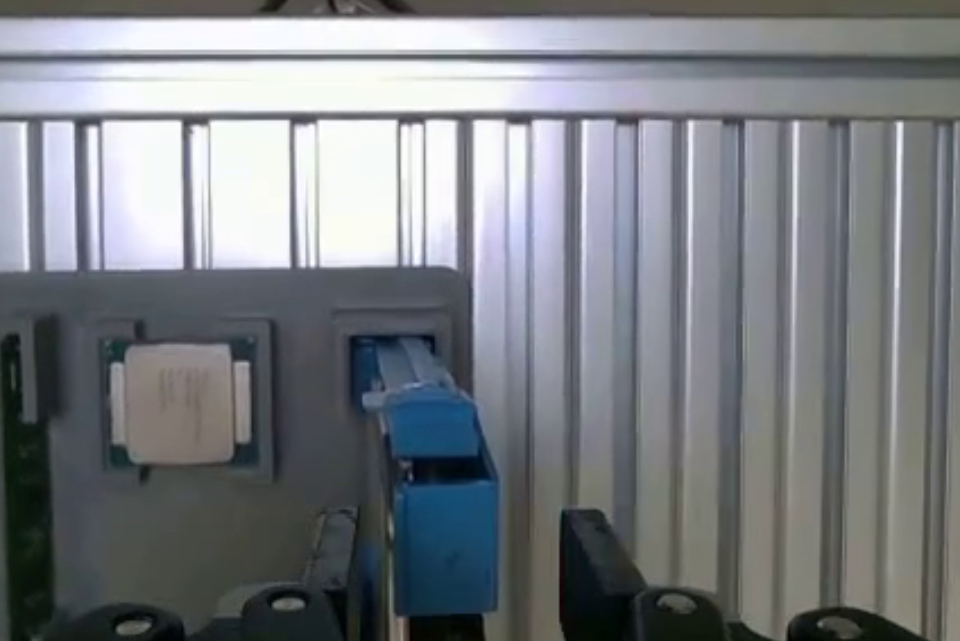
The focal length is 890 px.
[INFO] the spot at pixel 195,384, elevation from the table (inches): 0.8
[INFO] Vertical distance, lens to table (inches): 12.9
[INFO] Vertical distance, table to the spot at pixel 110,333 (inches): 0.6
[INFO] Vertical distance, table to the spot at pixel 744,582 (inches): 0.0
